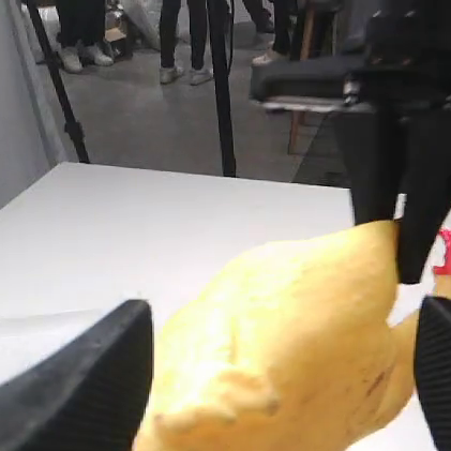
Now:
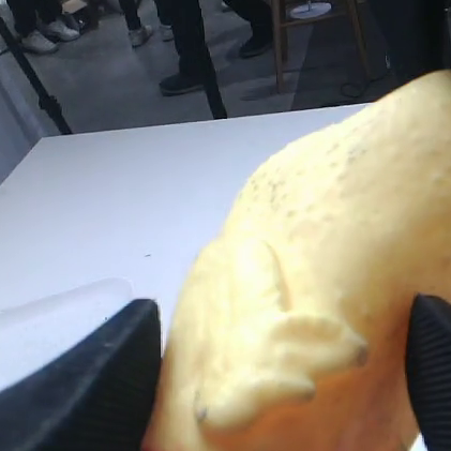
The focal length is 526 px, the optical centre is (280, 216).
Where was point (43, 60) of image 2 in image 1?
[75, 80]
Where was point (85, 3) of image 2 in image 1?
[124, 35]
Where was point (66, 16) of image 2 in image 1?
[105, 43]
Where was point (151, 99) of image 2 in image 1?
[170, 136]
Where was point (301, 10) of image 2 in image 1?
hidden
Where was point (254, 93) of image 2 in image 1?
[266, 149]
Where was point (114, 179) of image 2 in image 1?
[121, 214]
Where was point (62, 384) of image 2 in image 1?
on the gripper
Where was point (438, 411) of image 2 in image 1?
on the gripper
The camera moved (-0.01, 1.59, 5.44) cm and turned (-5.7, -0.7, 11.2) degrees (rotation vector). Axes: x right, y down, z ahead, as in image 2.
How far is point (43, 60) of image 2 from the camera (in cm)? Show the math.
In image 1: (75, 80)
Lens distortion: small
With the camera's turn undone = (75, 80) rotated by (5.7, 0.7, -11.2) degrees = (49, 67)
Parallax in y = 67 - 60 = 7 px, too small to triangulate
Depth by eye ~ 327.9 cm
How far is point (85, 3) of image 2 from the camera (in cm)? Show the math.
In image 1: (124, 35)
Lens distortion: small
With the camera's turn undone = (124, 35) rotated by (5.7, 0.7, -11.2) degrees = (87, 10)
Parallax in y = 10 - 3 = 7 px, too small to triangulate
Depth by eye ~ 342.8 cm
